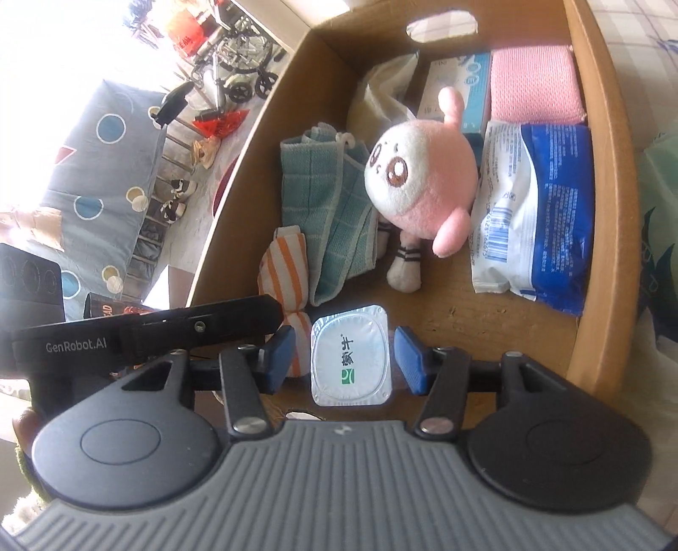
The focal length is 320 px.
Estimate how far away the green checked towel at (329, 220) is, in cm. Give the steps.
Real span ~ 16.0 cm
Edges: (317, 126), (339, 290)
Span in pixels = sqrt((339 - 317)**2 + (290 - 126)**2) = 165 px
Depth = focal length * real span / span in pixels = 320 * 16.0 / 165 = 31.0 cm
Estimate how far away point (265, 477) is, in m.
0.041
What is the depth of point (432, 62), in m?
0.304
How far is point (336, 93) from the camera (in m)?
0.358
